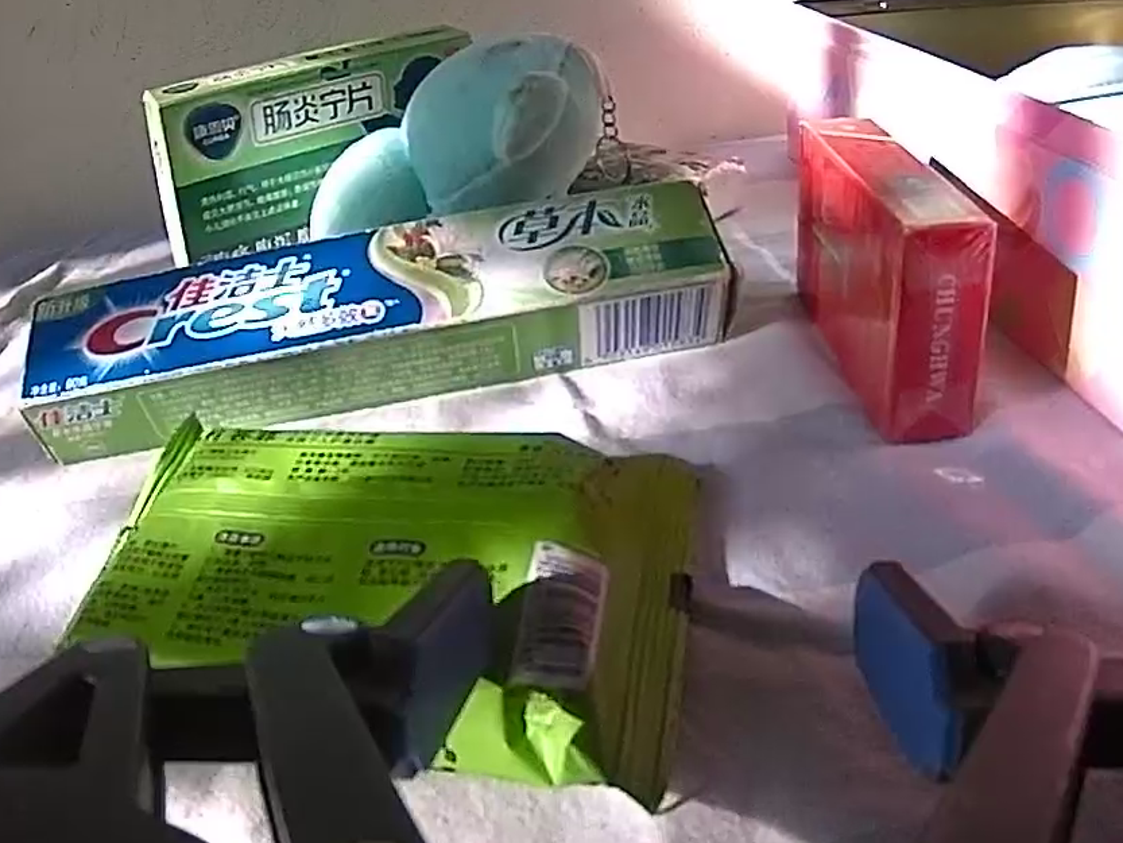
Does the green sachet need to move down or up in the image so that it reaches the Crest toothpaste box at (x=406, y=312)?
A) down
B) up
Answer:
B)
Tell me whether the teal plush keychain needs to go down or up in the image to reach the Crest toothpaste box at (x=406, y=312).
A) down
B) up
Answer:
A)
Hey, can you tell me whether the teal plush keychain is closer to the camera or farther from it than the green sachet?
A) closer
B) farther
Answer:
B)
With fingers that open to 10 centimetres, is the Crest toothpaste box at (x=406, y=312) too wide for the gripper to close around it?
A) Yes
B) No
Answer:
B)
